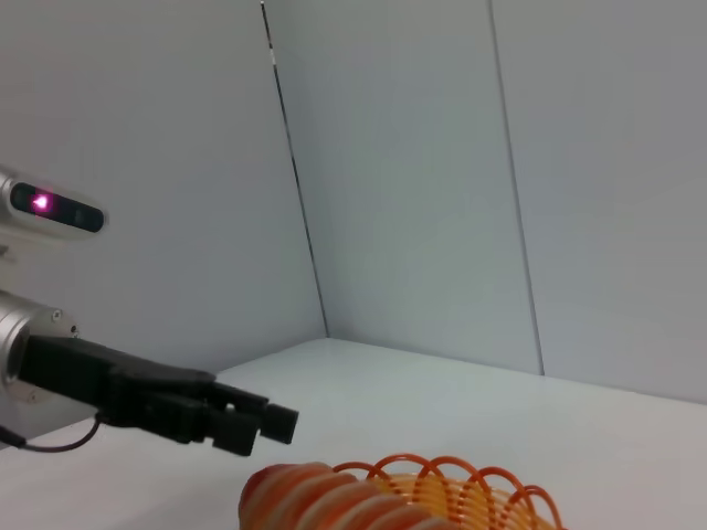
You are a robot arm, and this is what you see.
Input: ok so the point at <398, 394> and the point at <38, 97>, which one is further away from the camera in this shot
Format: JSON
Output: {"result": "point at <38, 97>"}
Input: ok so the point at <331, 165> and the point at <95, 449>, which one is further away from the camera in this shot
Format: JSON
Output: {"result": "point at <331, 165>"}
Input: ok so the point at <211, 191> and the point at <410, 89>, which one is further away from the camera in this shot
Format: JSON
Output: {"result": "point at <211, 191>"}
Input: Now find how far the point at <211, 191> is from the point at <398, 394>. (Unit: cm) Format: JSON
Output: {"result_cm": 40.9}
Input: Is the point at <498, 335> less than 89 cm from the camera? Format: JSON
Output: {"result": true}
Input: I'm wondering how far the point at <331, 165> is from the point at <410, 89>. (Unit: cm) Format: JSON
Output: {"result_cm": 19.8}
